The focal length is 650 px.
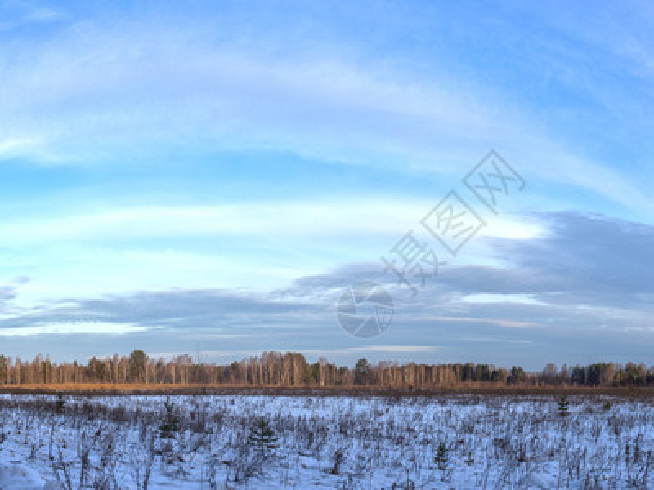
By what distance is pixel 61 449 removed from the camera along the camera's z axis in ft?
37.2

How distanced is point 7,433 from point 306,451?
5.10m

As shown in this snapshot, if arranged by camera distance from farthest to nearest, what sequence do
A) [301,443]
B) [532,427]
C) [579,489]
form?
[532,427] > [301,443] > [579,489]

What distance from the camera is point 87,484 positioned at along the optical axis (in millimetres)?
8875

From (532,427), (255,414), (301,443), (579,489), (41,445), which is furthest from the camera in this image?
(255,414)

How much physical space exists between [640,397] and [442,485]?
3248 centimetres

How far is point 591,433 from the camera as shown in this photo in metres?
15.4

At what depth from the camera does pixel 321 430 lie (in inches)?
607

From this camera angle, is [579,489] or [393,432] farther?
[393,432]

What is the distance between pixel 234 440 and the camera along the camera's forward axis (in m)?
13.9

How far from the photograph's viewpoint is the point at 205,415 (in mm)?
18686

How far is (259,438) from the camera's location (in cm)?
1150

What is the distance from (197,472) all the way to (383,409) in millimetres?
15636

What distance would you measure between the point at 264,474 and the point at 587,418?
13294 mm

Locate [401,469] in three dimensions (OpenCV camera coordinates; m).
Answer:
(1.28, 3.84, 11.01)

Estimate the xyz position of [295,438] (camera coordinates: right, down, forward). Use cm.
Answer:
(-63, 417, 1425)

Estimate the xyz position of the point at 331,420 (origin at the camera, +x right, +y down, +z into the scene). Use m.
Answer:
(0.17, 4.98, 18.57)

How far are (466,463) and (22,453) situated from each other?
23.4ft

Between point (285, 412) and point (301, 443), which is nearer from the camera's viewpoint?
point (301, 443)

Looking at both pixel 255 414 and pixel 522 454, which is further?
pixel 255 414

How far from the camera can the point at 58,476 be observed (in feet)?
28.9

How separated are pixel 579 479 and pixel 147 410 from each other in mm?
14397

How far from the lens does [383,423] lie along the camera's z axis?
18174 millimetres
